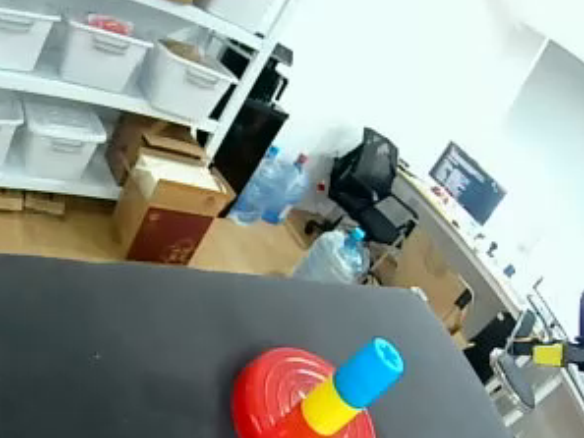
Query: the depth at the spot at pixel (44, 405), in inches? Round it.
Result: Looks like 9 inches.
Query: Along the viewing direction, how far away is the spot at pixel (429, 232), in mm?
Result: It's roughly 2575 millimetres from the lens.
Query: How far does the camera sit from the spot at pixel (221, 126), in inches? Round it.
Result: That's 64 inches.
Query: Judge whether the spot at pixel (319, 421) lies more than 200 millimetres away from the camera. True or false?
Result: true
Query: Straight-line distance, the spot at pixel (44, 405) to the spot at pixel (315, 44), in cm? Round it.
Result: I get 238 centimetres.
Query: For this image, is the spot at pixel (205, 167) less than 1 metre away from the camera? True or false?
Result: false
